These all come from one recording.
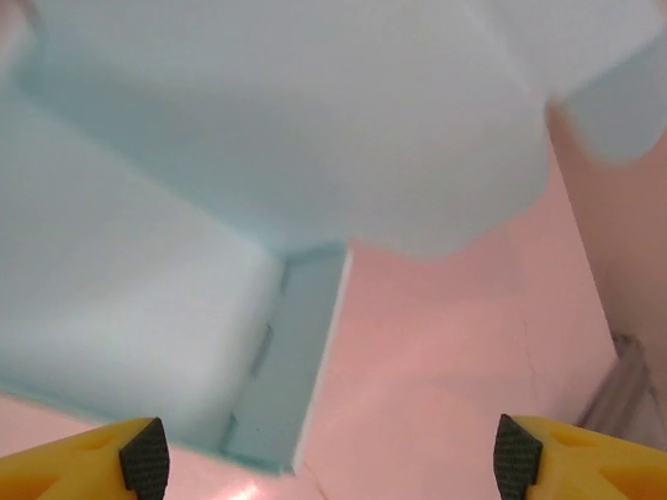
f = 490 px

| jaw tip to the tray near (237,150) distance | 13 centimetres. |
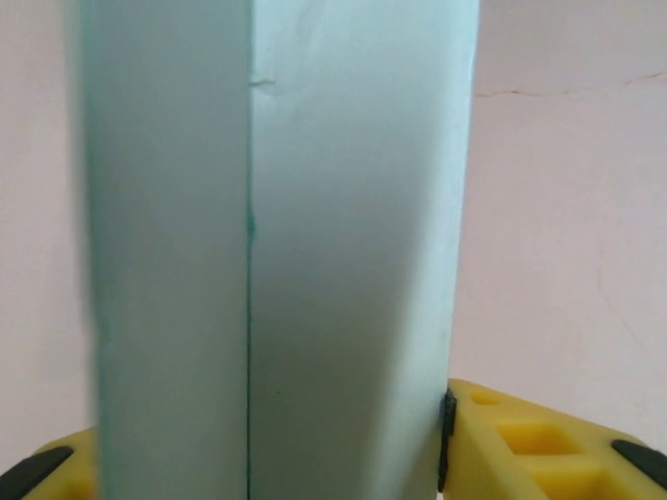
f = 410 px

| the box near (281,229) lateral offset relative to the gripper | Left by 1 centimetre. |
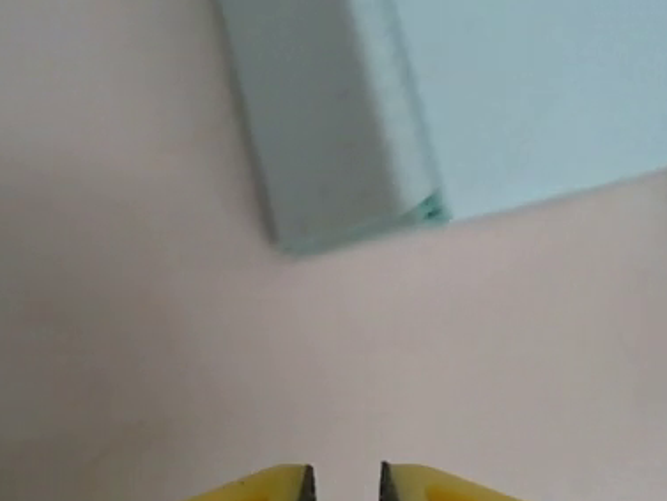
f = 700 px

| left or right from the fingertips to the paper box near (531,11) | Right. |
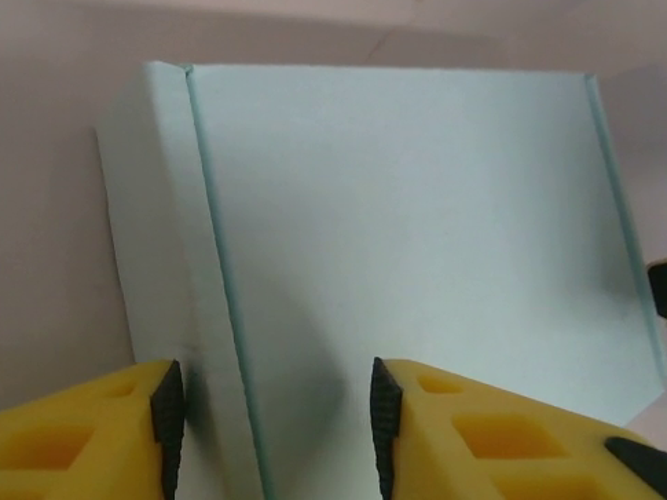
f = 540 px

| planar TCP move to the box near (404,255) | Right by 3 centimetres, up by 1 centimetre. |
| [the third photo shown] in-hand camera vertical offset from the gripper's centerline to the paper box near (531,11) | Up by 5 centimetres. |
